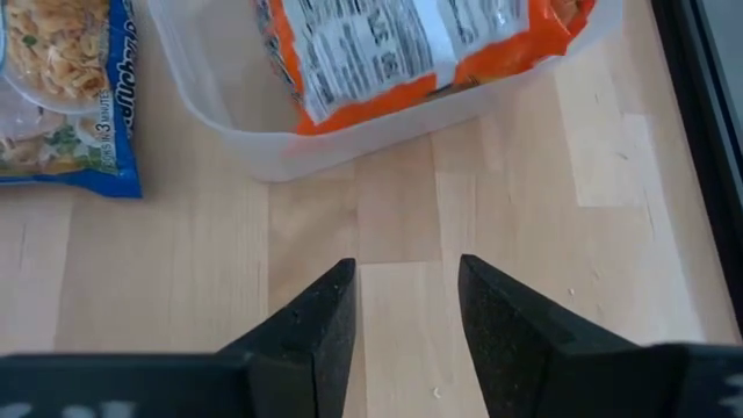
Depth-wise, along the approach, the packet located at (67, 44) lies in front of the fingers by 90 mm.
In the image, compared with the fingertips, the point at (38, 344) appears lower.
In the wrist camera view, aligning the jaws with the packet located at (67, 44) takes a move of 149 mm to the left and 66 mm up.
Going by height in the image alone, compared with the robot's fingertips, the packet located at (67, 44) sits higher.
